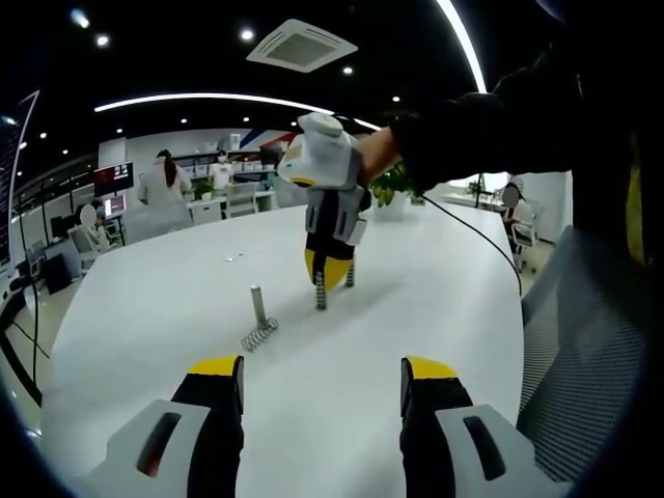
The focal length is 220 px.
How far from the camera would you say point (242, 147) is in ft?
16.915

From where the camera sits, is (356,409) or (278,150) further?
(278,150)

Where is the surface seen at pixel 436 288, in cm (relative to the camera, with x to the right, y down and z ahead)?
(18.8, 5.3, 33.9)

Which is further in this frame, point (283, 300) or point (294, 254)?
point (294, 254)

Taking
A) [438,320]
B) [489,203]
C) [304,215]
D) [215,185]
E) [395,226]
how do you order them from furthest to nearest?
[215,185]
[489,203]
[304,215]
[395,226]
[438,320]

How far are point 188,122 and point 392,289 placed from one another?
19.733 ft

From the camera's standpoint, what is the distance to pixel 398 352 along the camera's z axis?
0.213 metres

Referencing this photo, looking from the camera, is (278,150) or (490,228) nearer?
(490,228)

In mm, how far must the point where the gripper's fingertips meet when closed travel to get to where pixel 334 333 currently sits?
137

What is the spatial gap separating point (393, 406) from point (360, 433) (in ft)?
0.127

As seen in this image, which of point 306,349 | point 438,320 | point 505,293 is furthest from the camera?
point 505,293

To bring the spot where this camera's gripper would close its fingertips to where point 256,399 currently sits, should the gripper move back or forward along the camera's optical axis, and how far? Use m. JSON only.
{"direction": "forward", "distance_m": 0.042}

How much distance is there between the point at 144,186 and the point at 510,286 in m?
2.730

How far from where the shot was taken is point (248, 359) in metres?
0.205

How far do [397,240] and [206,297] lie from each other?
513 mm

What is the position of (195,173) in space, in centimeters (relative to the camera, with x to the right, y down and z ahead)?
(-315.6, -203.5, 433.9)

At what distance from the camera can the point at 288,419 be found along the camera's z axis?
14.1 cm

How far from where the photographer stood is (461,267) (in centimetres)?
41.9

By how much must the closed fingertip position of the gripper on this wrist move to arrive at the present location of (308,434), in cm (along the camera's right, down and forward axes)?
(-1.7, 7.7, 1.3)

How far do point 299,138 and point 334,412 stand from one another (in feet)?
0.843

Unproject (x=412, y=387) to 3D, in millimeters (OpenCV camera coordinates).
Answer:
(37, 56, 77)

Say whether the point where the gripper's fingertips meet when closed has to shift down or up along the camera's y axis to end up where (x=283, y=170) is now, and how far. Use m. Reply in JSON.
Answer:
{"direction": "up", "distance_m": 0.149}

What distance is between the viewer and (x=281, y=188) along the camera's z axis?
7.421 ft

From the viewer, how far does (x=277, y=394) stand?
165 millimetres

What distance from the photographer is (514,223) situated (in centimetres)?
222.5

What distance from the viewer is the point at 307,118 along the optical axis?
0.586ft

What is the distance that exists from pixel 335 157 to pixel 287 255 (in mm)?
338
